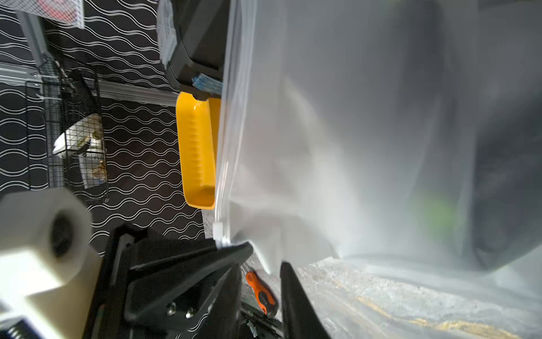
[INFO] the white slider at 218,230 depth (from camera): 133 mm.
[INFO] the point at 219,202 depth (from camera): 134 mm.
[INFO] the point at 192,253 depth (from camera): 130 mm.
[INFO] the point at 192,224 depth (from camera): 759 mm.
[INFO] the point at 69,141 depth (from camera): 457 mm.
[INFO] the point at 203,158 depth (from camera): 689 mm.
